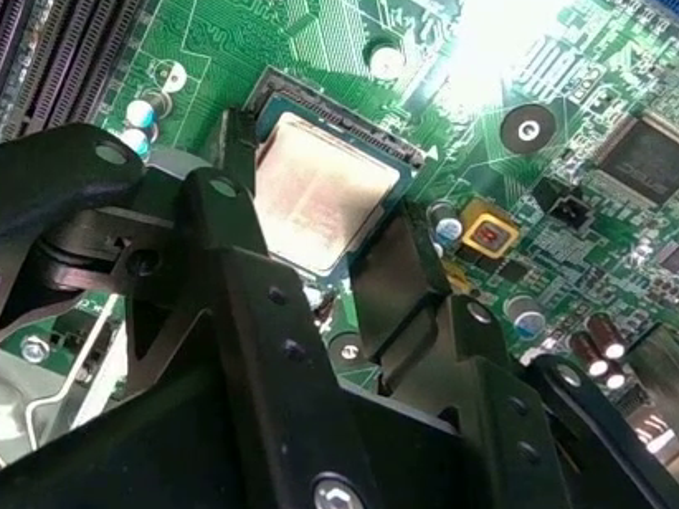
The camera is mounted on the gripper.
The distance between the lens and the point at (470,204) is 16.3 cm.
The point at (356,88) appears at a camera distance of 14.6 cm.
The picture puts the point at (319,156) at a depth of 14.6 cm.
